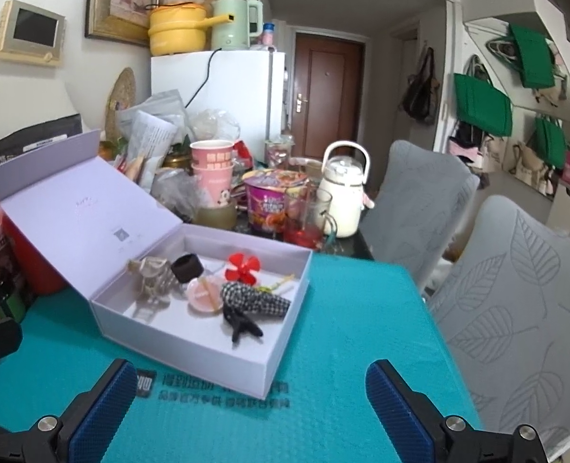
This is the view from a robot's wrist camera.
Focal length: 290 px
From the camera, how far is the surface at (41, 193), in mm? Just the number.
322
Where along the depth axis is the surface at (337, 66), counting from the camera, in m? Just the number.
3.472
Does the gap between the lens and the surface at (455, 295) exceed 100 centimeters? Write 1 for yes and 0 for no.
0
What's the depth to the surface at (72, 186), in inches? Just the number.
14.5
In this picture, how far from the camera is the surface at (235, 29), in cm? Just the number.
91.3
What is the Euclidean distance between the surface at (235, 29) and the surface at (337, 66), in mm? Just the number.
3086
